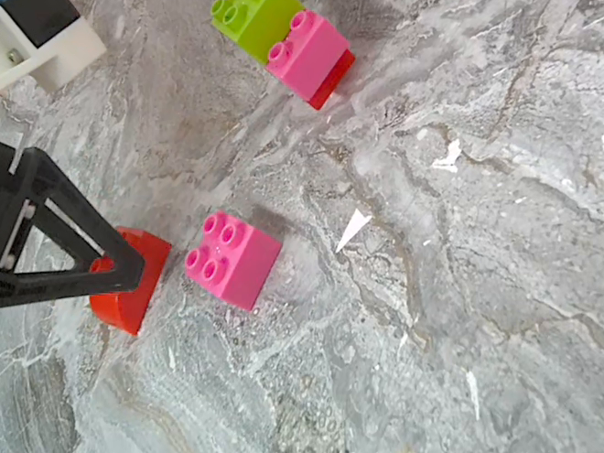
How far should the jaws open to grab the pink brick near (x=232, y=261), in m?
0.034 m.
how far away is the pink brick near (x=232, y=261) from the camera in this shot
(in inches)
10.8 in.
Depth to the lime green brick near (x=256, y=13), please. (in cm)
27.7 cm.
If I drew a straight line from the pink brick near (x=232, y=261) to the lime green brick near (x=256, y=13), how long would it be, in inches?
4.1 in.
